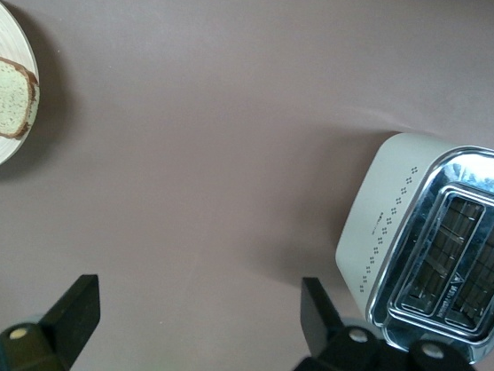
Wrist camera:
<question>Distance of the toaster @ (424, 252) from the gripper fingertips? Tell me briefly.</question>
<answer>The toaster @ (424, 252) lies roughly 312 millimeters from the fingertips.</answer>
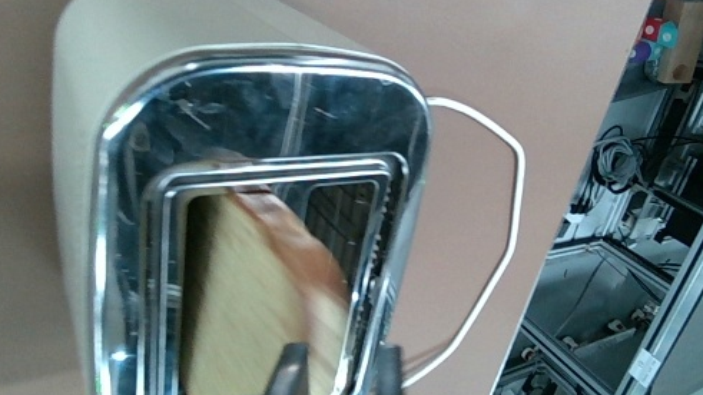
<question>Distance of the brown crust @ (297, 238) from the gripper fingertips? Tell me briefly.</question>
<answer>The brown crust @ (297, 238) lies roughly 61 millimeters from the fingertips.</answer>
